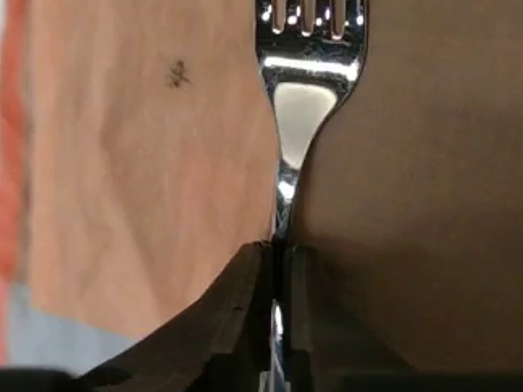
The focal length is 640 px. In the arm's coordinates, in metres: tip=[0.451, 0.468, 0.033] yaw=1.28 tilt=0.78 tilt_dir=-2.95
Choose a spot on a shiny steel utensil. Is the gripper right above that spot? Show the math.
Shiny steel utensil: at (310, 44)
Where the gripper would land: (280, 262)
Error right in the image ≈ 0.010 m
Error up in the image ≈ 0.049 m
Image right, in the arm's axes = (cos(yaw), sin(yaw)) = (cos(1.28), sin(1.28)) = (0.287, 0.958)
Image up, in the arm's axes = (-sin(yaw), cos(yaw)) = (-0.958, 0.287)
Move = error right × image right + error up × image up = 0.010 × (0.287, 0.958) + 0.049 × (-0.958, 0.287) = (-0.044, 0.024) m
Target = tip + move = (0.451, 0.468) + (-0.044, 0.024) = (0.407, 0.492) m
Length of the move = √((-0.044)² + 0.024²) = 0.050 m
Lined up (within 0.02 m)? 0.050 ≥ 0.02, so no
